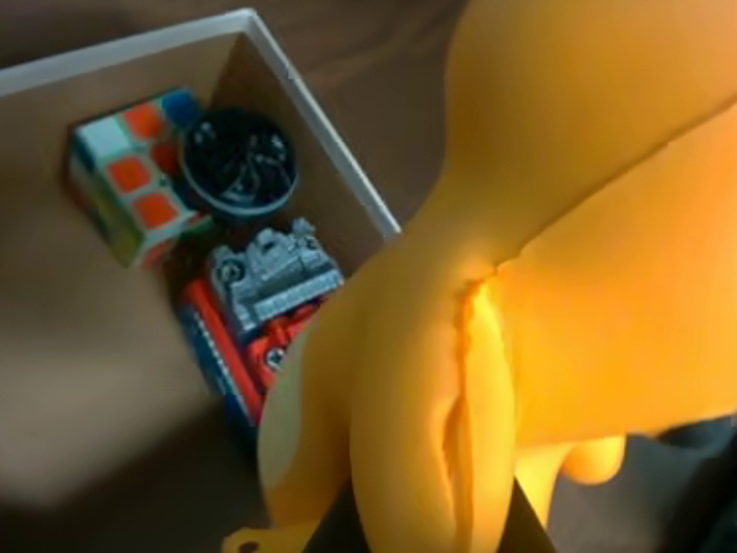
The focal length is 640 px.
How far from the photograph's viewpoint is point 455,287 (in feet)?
0.238

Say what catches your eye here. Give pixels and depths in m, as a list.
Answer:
- colour cube (123,184): 0.281 m
- red pack (208,334): 0.301 m

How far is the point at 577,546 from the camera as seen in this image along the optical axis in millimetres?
390

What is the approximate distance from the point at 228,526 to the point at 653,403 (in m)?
0.272

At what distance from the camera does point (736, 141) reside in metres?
0.064

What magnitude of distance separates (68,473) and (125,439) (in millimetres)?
26

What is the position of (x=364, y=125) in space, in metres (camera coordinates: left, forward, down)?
(0.002, 0.419, -0.099)

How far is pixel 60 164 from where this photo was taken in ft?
1.027

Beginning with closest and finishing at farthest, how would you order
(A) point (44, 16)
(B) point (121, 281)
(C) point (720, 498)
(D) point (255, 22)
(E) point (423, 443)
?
(E) point (423, 443)
(D) point (255, 22)
(B) point (121, 281)
(A) point (44, 16)
(C) point (720, 498)

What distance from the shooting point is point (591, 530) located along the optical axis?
0.397m

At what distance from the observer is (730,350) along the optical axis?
7.0cm

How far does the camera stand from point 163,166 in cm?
29.0

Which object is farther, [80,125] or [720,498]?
[720,498]

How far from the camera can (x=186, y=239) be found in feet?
1.013

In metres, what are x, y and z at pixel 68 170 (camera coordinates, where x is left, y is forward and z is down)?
(0.141, 0.312, -0.050)

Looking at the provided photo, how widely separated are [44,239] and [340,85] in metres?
0.203

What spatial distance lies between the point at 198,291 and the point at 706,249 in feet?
0.853

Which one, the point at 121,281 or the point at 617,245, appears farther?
the point at 121,281
